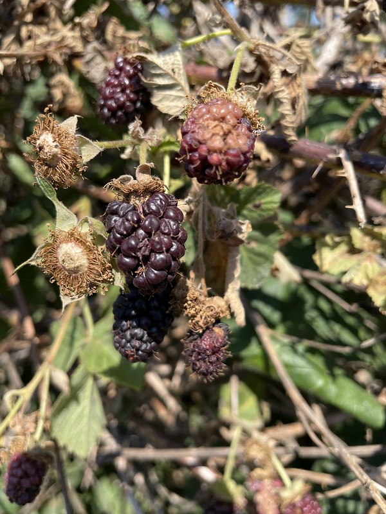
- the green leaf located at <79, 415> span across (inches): 0.7
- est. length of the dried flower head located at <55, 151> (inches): 0.7
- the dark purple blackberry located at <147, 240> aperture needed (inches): 0.8
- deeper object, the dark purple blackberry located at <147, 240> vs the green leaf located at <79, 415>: green leaf
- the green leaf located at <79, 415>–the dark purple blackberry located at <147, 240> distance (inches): 4.2
